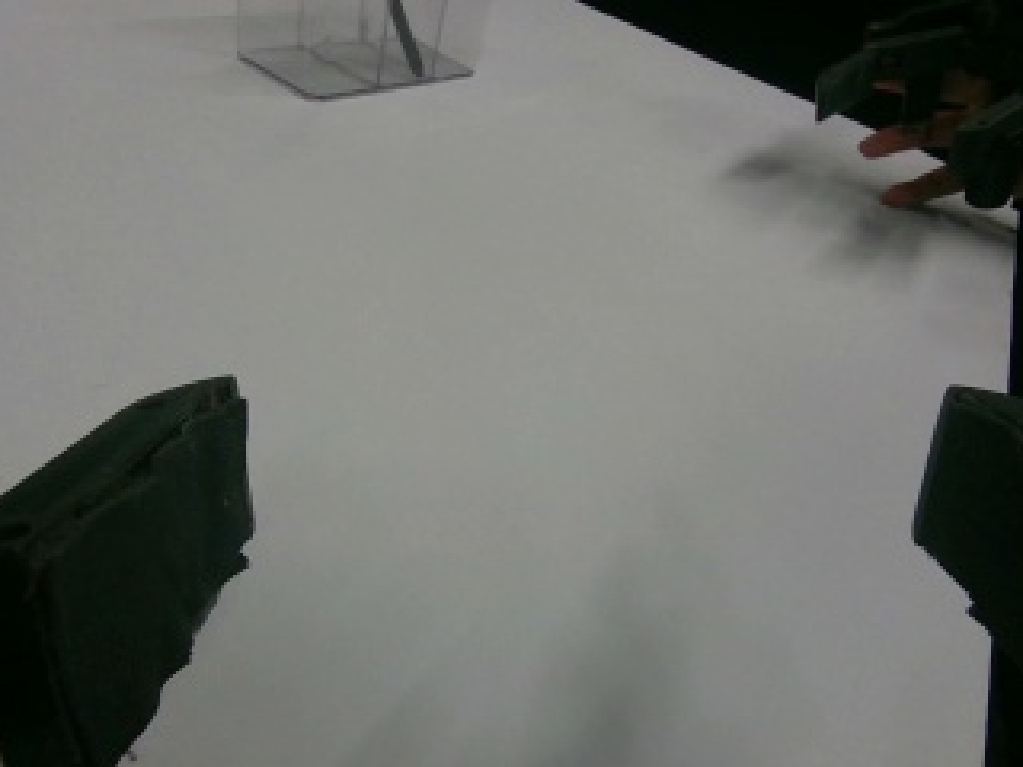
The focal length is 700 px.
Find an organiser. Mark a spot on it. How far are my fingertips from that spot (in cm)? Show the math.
Where the fingertips would meet: at (577, 430), depth: about 11.4 cm
Organiser: at (359, 39), depth: about 32.8 cm
Ahead = object depth - fingertip depth = 32.8 - 11.4 = 21.4 cm
Right of the fingertips: about -8.5 cm
Down from the fingertips: about -17.1 cm
Distance = sqrt(ahead^2 + right^2 + down^2) = sqrt(21.4^2 + (-8.5)^2 + (-17.1)^2) = 28.7 cm
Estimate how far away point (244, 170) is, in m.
0.266
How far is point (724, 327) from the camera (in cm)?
26.9
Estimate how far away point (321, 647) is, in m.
0.137
